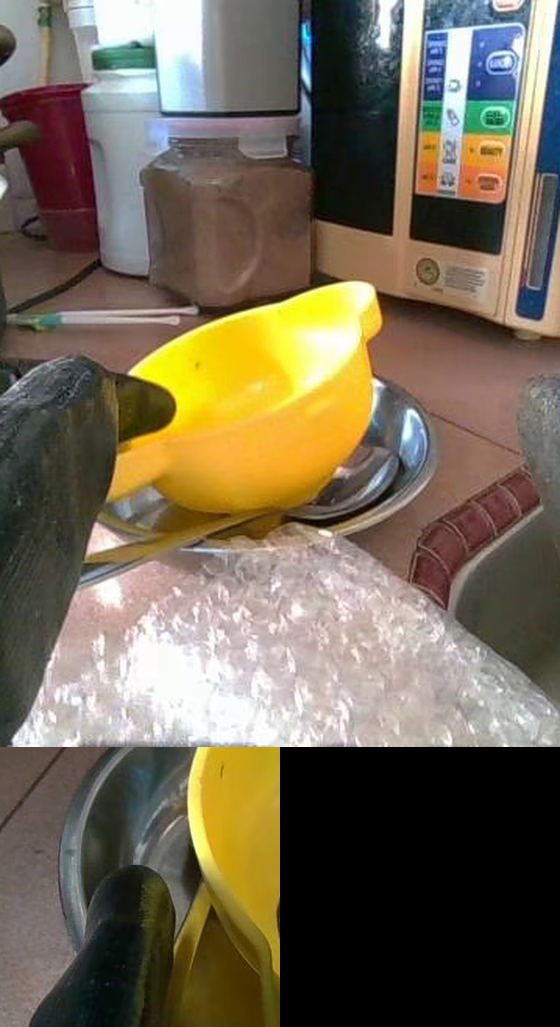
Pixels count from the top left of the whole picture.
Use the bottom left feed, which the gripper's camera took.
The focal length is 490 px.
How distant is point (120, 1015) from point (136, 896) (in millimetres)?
29

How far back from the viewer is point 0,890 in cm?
16.2

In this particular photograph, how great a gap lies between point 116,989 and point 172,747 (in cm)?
13.2

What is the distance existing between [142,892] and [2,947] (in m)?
0.077

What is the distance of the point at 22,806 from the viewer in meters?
0.185

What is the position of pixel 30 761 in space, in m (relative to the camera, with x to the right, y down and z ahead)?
(-0.044, -0.051, 0.200)

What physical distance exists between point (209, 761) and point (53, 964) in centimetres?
7.3

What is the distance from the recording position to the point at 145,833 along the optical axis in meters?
0.172

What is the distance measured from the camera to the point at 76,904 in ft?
0.458

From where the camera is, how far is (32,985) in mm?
142

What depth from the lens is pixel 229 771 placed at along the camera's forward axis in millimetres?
140

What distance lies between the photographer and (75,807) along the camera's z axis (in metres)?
0.159

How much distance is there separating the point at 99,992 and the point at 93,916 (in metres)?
0.024

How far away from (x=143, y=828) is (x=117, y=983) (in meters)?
0.113

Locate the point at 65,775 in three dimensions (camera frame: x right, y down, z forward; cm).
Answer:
(-3.0, -4.5, 19.5)

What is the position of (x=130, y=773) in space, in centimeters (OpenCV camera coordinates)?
(-0.3, -4.0, 17.0)

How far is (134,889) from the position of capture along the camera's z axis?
8.8 cm

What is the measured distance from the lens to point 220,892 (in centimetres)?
10.3
